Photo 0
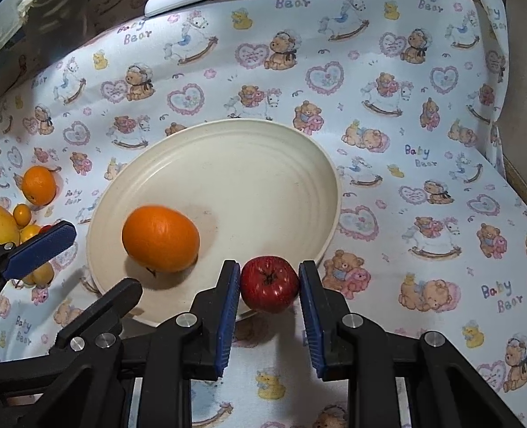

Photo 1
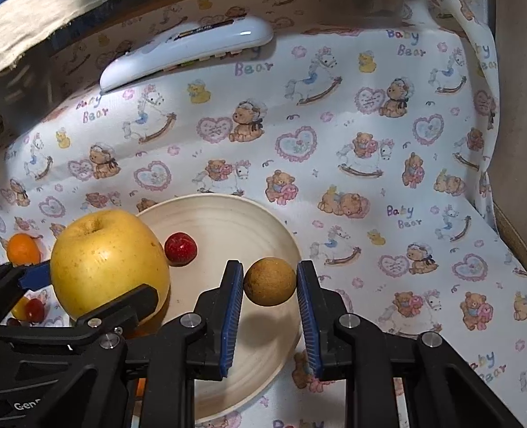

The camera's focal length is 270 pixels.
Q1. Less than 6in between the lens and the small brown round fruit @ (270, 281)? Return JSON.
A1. {"estimate": true}

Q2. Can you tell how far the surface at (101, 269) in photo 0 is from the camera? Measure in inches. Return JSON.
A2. {"estimate_in": 6.6}

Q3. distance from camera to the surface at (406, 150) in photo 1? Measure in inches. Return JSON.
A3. {"estimate_in": 8.9}

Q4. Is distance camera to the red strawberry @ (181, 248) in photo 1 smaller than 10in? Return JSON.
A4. {"estimate": true}

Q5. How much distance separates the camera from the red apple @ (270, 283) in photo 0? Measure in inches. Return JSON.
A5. {"estimate_in": 4.4}

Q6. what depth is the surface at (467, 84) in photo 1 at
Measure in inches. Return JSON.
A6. {"estimate_in": 7.2}

